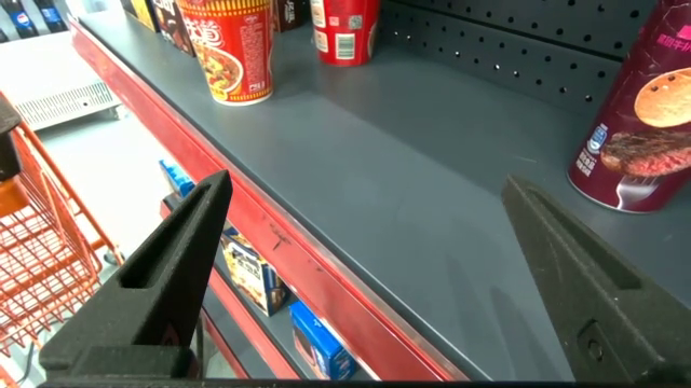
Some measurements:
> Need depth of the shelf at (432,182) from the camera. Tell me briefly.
Approximately 29.3 centimetres.
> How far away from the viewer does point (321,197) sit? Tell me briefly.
Approximately 28.5 centimetres.
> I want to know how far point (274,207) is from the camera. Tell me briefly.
26.7 centimetres.
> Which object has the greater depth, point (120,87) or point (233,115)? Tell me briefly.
Point (120,87) is more distant.
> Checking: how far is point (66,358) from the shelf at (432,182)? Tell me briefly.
It comes to 26.6 centimetres.
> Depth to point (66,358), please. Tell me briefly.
Somewhere near 6.0 centimetres.
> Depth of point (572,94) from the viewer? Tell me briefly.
About 35.6 centimetres.
